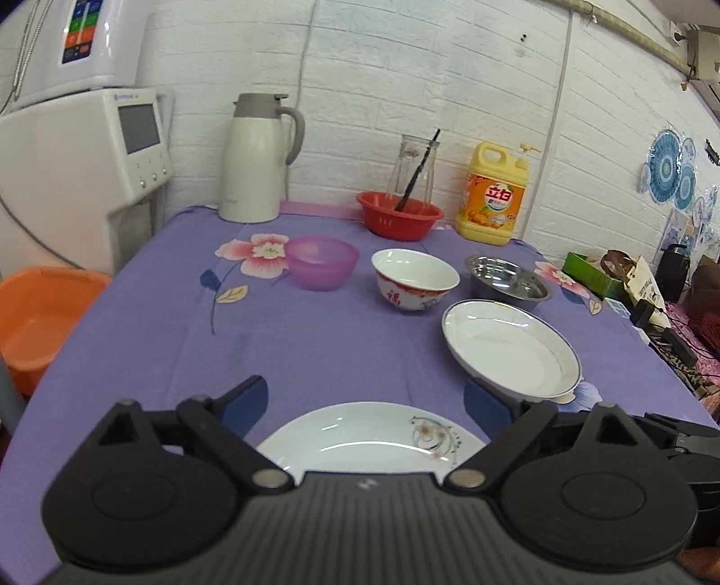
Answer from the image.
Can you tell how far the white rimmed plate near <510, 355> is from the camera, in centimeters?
37.4cm.
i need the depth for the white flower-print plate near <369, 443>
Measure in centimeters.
22.0cm.
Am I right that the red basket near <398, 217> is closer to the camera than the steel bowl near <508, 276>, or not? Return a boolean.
False
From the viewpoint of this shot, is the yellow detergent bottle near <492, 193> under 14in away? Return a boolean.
False
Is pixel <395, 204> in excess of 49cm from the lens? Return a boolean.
True
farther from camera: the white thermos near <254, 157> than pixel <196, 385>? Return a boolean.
True
